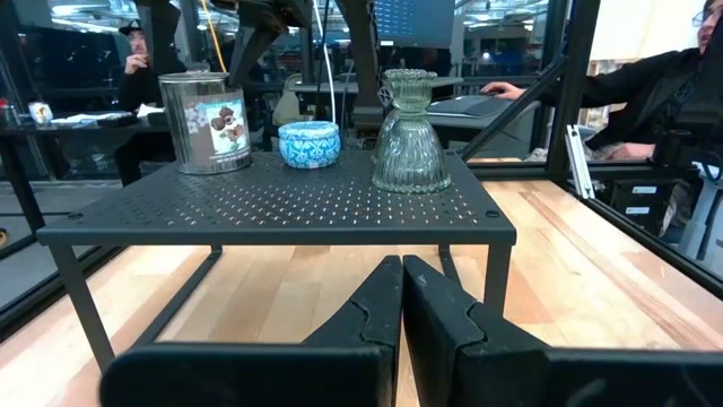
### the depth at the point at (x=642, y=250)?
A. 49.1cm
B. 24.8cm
A. 49.1cm

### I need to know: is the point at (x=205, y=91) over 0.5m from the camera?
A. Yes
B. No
B. No

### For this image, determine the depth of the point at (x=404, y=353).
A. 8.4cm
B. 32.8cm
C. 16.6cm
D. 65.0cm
B. 32.8cm

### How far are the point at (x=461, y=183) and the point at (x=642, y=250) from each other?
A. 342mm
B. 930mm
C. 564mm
A. 342mm

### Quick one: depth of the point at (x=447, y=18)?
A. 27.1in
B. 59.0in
B. 59.0in

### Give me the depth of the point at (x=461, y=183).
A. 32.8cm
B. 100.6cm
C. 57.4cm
A. 32.8cm

